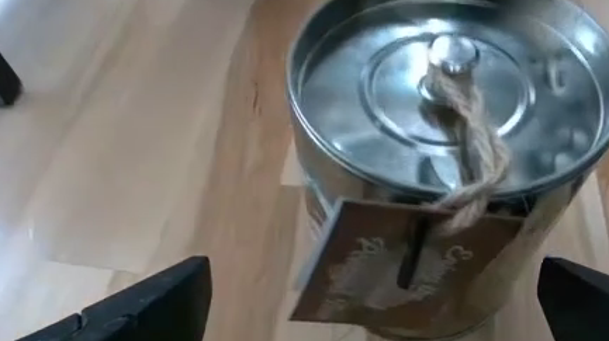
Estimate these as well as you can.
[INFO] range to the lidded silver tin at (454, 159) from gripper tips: 3.6 centimeters.
